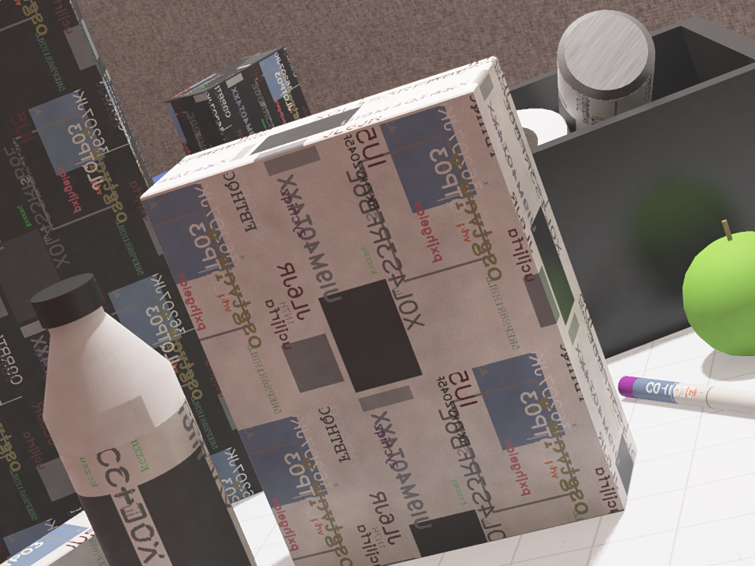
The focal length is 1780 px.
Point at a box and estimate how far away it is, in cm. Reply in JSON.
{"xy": [397, 325], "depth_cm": 76.4}
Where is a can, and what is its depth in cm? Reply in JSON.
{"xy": [603, 67], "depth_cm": 96.1}
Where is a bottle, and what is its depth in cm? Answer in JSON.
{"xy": [130, 440], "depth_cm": 77.7}
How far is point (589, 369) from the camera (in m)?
0.780
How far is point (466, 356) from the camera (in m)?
0.762
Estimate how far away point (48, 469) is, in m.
0.939
